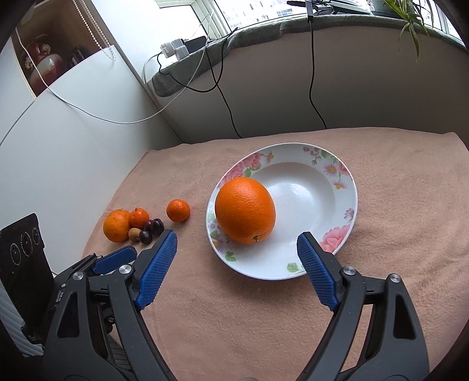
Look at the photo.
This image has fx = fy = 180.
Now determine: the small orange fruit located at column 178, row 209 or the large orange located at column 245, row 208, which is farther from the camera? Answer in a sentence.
It would be the small orange fruit.
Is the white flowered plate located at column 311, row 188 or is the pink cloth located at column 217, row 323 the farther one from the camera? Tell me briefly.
The white flowered plate, by depth.
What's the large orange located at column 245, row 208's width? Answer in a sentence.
That'd be about 0.060 m.
